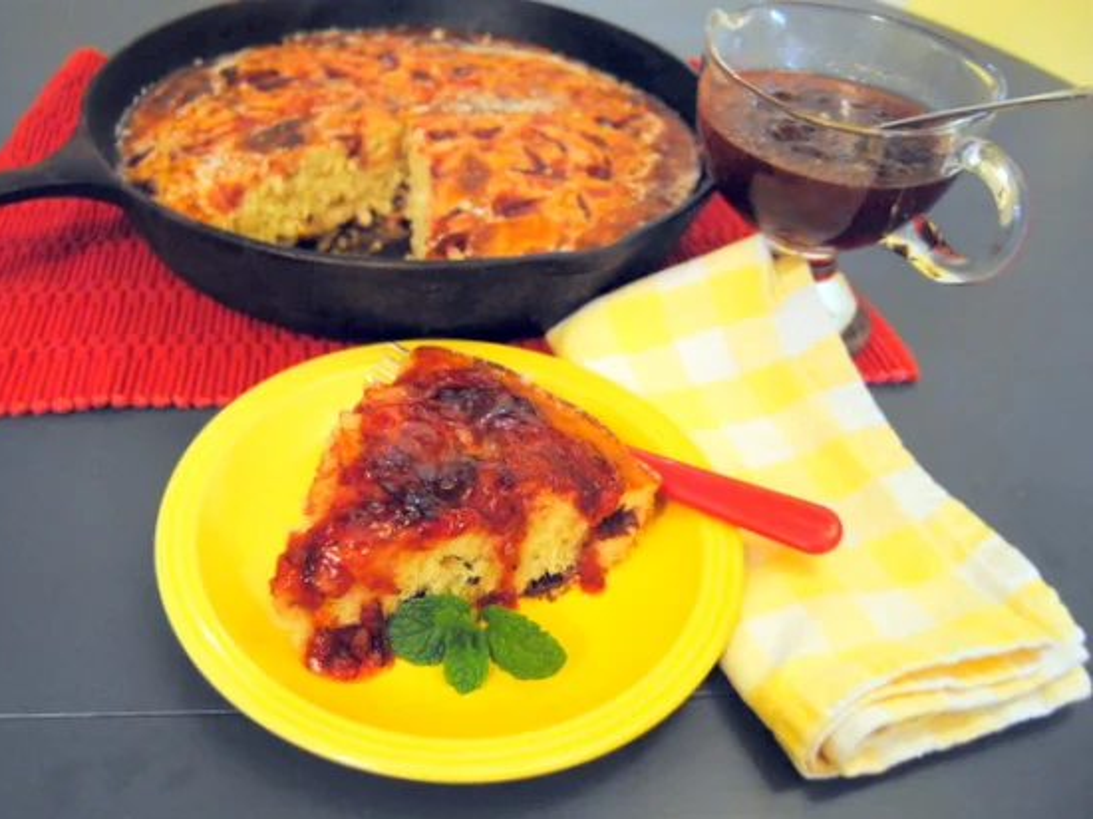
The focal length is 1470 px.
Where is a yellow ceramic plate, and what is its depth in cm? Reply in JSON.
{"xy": [406, 698], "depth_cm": 44.5}
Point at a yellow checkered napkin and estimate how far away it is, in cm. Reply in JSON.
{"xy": [899, 551], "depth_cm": 49.4}
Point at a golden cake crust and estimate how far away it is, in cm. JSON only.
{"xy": [410, 144], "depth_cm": 67.1}
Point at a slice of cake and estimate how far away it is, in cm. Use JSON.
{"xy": [452, 505], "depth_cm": 46.3}
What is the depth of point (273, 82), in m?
0.700
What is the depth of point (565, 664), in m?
0.457
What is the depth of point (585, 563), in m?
0.490
